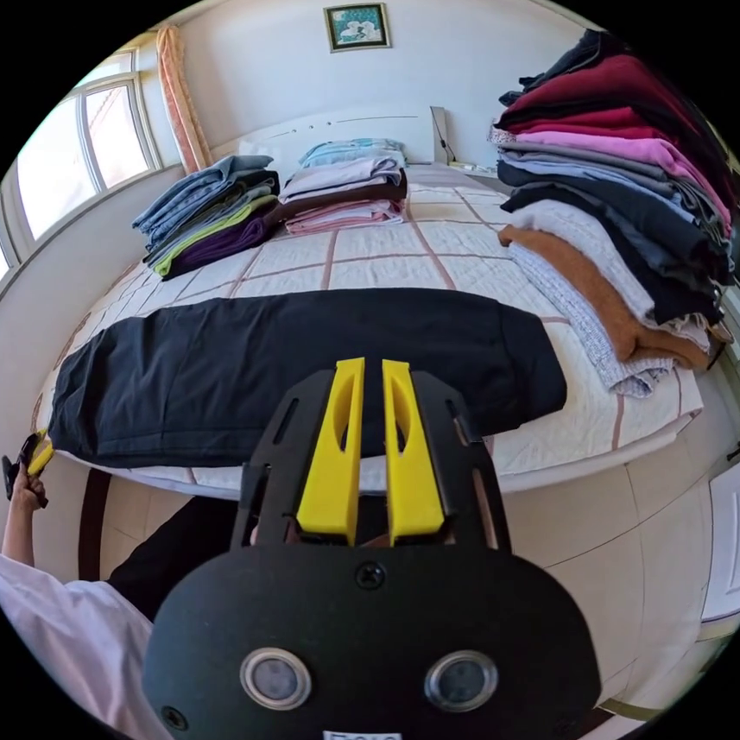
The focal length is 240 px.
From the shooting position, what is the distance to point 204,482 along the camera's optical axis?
272 mm

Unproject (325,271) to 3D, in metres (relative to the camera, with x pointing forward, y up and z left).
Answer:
(0.418, 0.178, 0.081)

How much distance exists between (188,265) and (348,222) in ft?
1.580

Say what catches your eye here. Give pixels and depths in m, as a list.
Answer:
- bed [445, 258]: 0.415 m
- folded piles [212, 213]: 0.497 m
- black pants [298, 362]: 0.263 m

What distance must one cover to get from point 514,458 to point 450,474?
0.218 metres

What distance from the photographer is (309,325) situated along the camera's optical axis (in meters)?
0.286

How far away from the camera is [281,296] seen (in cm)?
32.8

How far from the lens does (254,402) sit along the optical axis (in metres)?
0.248

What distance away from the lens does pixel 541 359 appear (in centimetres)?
21.2

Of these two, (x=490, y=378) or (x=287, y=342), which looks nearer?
(x=490, y=378)

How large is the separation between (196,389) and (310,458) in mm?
274

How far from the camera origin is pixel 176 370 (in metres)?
0.281

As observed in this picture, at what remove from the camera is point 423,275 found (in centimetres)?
37.8

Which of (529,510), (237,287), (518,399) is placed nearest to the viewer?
(518,399)

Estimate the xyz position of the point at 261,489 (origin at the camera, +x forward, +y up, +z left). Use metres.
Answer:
(0.065, -0.036, 0.034)

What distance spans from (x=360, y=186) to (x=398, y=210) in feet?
0.372

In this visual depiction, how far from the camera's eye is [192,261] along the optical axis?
56.5cm

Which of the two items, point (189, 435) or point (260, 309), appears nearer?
point (189, 435)
